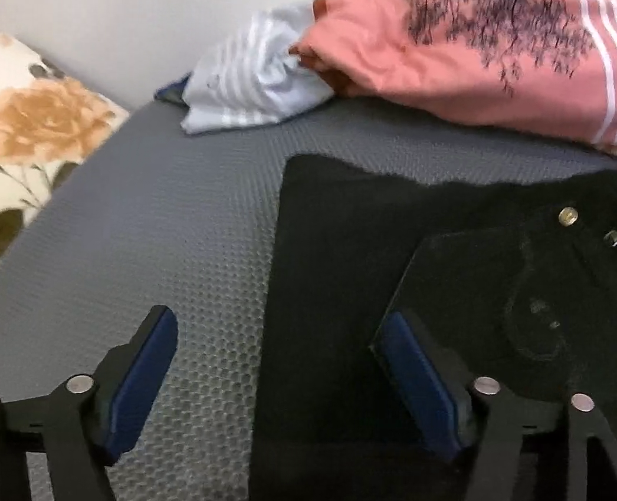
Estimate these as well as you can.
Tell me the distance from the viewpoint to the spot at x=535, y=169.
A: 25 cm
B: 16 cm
A: 25 cm
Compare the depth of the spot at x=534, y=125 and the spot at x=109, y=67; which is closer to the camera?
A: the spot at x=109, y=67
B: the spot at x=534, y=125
B: the spot at x=534, y=125
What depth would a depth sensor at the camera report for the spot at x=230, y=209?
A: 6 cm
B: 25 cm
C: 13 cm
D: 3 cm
B: 25 cm
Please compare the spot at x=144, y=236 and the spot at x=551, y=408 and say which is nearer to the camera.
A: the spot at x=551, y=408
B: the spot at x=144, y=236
A: the spot at x=551, y=408
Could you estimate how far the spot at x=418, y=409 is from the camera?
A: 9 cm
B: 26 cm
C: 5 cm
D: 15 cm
A: 9 cm
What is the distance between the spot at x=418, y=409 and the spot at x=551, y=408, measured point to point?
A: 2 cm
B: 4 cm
B: 4 cm
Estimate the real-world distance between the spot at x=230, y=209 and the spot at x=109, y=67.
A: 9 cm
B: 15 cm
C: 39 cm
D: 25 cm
C: 39 cm
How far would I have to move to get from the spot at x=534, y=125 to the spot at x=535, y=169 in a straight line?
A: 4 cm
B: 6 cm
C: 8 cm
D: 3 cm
A: 4 cm
